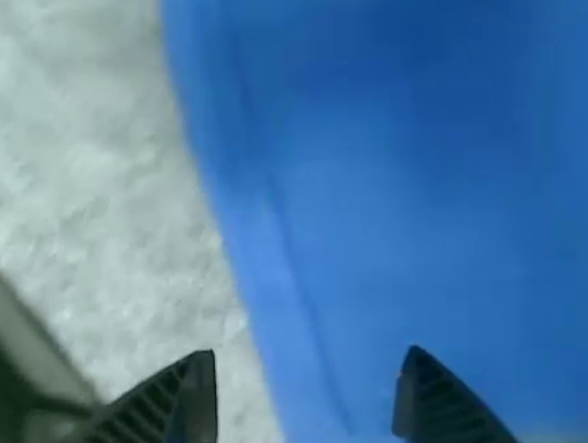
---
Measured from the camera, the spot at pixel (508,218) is 17.1cm away.
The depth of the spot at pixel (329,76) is 15.9cm.
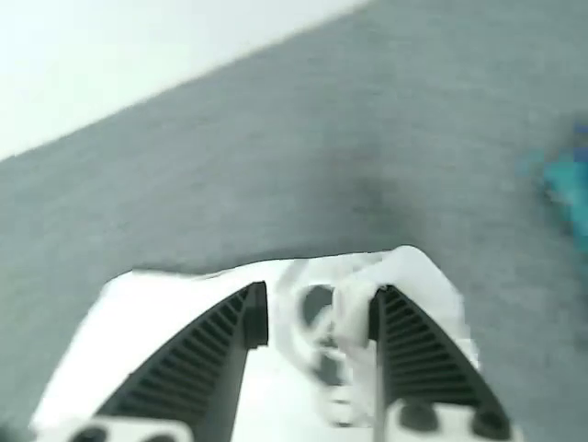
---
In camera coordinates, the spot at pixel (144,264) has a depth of 30.8cm.
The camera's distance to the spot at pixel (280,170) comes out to 31.6cm.
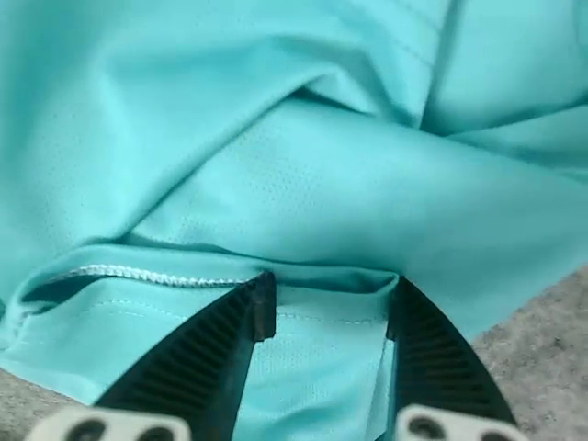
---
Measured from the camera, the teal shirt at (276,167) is 12.3cm away.
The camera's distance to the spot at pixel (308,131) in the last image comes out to 11.8cm.
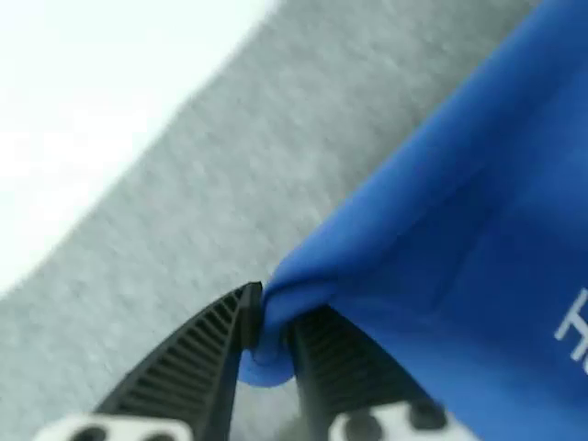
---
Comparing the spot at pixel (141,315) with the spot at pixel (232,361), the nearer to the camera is the spot at pixel (232,361).
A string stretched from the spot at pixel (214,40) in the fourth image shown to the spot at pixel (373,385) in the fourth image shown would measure 21.9cm.
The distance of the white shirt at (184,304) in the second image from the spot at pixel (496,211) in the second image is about 24.0cm.
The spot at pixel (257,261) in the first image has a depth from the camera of 16.6cm.
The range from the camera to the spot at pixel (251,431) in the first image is 18.6cm.
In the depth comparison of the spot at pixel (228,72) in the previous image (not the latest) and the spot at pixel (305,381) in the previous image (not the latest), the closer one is the spot at pixel (228,72) in the previous image (not the latest).
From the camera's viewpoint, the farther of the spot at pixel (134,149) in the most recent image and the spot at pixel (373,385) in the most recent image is the spot at pixel (134,149) in the most recent image.
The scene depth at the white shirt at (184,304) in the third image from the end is 29.8cm.
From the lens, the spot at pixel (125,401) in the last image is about 8.1cm away.
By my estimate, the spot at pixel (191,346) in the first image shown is 17.3cm from the camera.
